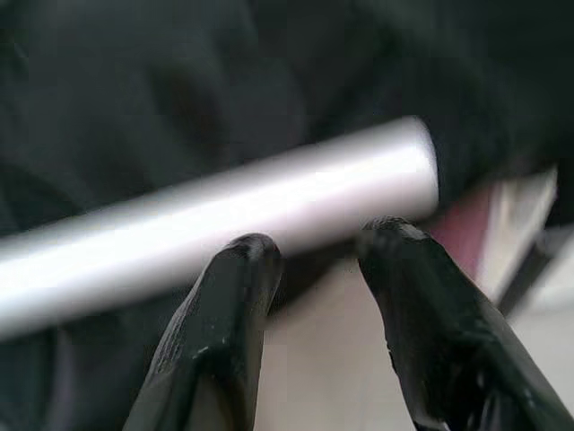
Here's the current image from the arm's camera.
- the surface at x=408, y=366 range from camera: 6.9 cm
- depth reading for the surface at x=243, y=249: 8.2 cm
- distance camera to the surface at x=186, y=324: 6.3 cm
